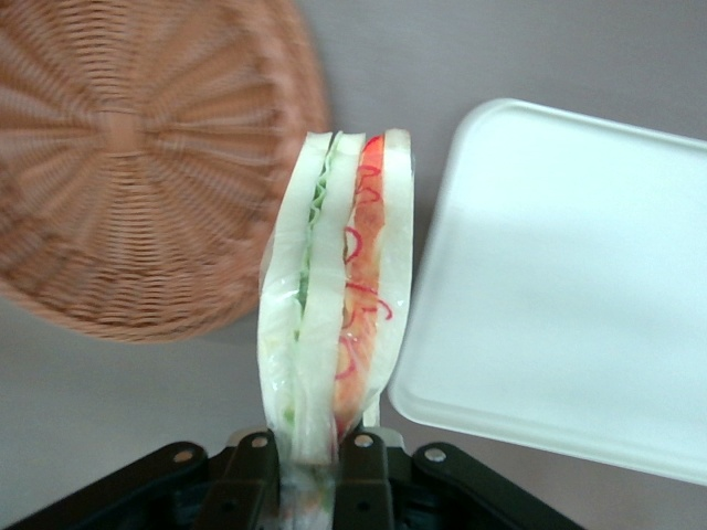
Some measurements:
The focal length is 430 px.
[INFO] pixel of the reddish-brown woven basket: (134, 166)
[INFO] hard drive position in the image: not in this picture
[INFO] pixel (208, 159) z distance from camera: 12in
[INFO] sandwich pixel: (337, 287)
